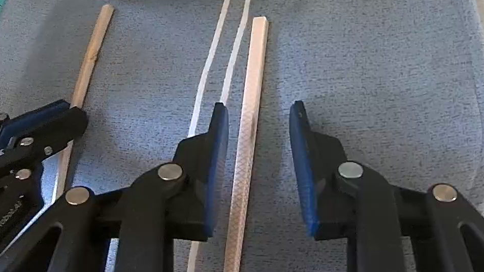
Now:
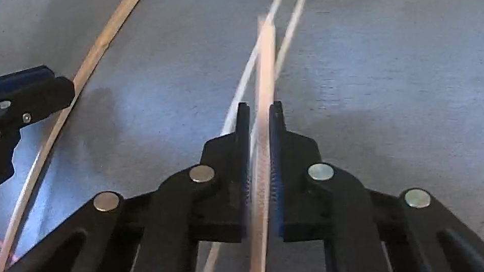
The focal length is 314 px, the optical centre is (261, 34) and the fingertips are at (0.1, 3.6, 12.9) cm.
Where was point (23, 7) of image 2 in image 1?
[9, 60]
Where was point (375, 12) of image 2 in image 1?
[321, 10]
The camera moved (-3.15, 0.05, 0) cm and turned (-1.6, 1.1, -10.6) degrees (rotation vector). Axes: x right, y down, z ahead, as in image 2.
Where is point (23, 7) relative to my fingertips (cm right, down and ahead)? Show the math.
Match in image 1: (9, 60)
Lens distortion: too large to triangulate
Depth ≈ 19.8 cm
Right of the camera ≈ -19.1 cm
Down from the camera ≈ -2.1 cm
From the fingertips = (right, down, depth) - fingertips = (-19.1, -2.1, 19.8) - (0.1, 3.6, 12.9) = (-19.2, -5.7, 6.9) cm
Between the fingers? no
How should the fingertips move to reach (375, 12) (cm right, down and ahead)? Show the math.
Match in image 1: (321, 10)
Lens distortion: too large to triangulate
Depth ≈ 15.6 cm
Right of the camera ≈ 6.0 cm
Down from the camera ≈ -1.1 cm
From the fingertips = (right, down, depth) - fingertips = (6.0, -1.1, 15.6) - (0.1, 3.6, 12.9) = (5.9, -4.7, 2.7) cm
Between the fingers? no
